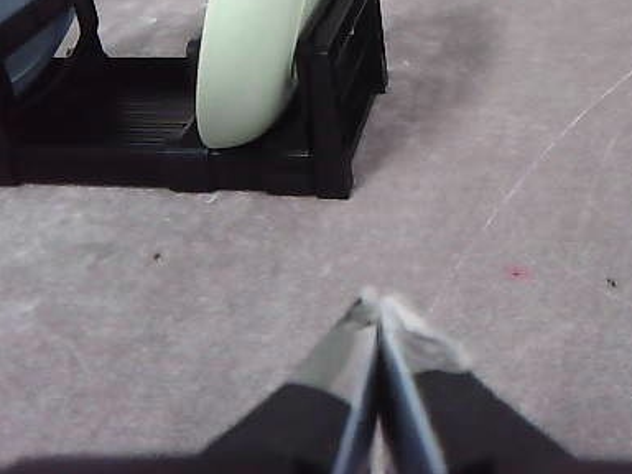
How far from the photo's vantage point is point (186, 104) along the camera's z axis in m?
0.450

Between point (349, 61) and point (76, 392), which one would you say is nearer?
point (76, 392)

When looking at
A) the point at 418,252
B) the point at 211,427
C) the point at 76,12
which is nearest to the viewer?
the point at 211,427

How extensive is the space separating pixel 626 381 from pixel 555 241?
7.7cm

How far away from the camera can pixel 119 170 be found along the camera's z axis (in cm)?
38.9

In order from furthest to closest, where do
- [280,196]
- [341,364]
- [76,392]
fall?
[280,196]
[76,392]
[341,364]

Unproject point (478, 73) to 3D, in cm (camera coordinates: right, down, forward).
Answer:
(9.8, -9.9, 43.7)

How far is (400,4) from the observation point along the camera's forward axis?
53.5 centimetres

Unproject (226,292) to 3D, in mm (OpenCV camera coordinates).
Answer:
(-38, 23, 321)

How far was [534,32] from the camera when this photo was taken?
0.471m

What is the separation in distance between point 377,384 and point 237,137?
0.789 feet

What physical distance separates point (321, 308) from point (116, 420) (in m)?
0.085

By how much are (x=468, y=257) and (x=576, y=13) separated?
0.258 metres

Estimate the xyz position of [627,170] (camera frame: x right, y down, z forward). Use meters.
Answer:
(0.149, -0.032, 0.344)

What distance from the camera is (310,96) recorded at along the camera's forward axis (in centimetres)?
33.0

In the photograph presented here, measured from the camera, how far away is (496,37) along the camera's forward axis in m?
0.472

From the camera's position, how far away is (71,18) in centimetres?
45.4

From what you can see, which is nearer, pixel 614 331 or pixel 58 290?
pixel 614 331

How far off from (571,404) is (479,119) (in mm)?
190

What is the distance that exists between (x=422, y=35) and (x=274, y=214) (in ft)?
0.670

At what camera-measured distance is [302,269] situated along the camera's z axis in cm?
32.5

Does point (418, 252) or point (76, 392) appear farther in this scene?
point (418, 252)

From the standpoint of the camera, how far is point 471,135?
1.269 feet
